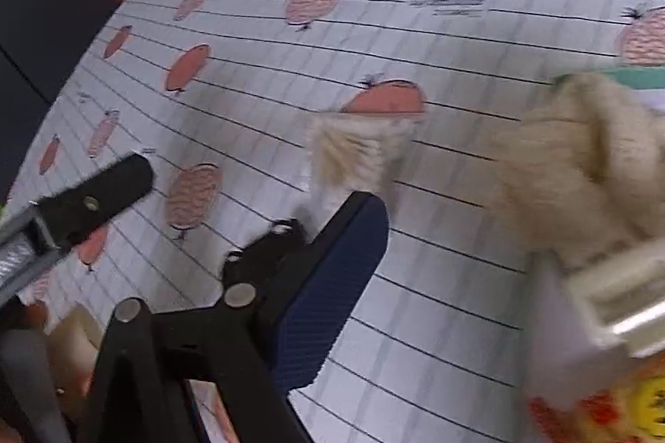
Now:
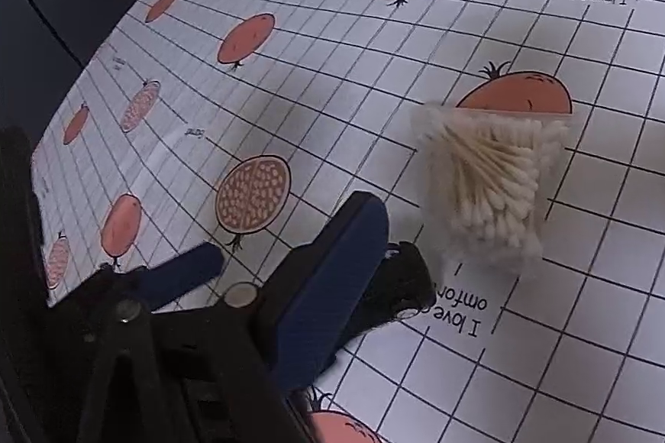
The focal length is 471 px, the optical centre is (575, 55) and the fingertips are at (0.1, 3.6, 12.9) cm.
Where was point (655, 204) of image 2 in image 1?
[481, 183]
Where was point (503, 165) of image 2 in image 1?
[359, 155]
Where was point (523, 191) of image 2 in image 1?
[371, 175]
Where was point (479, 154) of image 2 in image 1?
[343, 149]
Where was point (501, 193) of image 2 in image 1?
[356, 178]
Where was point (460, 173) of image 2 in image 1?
[330, 165]
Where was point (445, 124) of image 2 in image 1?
[322, 127]
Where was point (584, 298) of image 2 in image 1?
[422, 260]
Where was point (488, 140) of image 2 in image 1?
[349, 137]
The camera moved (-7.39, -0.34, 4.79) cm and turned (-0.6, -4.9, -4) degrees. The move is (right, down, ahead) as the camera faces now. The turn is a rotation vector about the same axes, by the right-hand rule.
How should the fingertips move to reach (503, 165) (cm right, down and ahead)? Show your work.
Same point in image 1: (359, 155)
Lens distortion: too large to triangulate
Depth by eye ≈ 20.6 cm
Right of the camera = (x - centre x) * depth / focal length = (503 - 575) * 20.6 / 471 = -3.1 cm
Down from the camera = (y - centre y) * depth / focal length = (165 - 55) * 20.6 / 471 = 4.8 cm
Offset = (right, down, depth) - fingertips = (-3.1, 4.8, 20.6) - (0.1, 3.6, 12.9) = (-3.2, 1.2, 7.7) cm
Would closing now pinch that exact spot? no
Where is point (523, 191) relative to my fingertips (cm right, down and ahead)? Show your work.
Same point in image 1: (371, 175)
Lens distortion: too large to triangulate
Depth by eye ≈ 19.8 cm
Right of the camera ≈ -2.3 cm
Down from the camera ≈ 5.9 cm
Offset = (right, down, depth) - fingertips = (-2.3, 5.9, 19.8) - (0.1, 3.6, 12.9) = (-2.4, 2.3, 6.9) cm
Would closing now pinch that exact spot? no
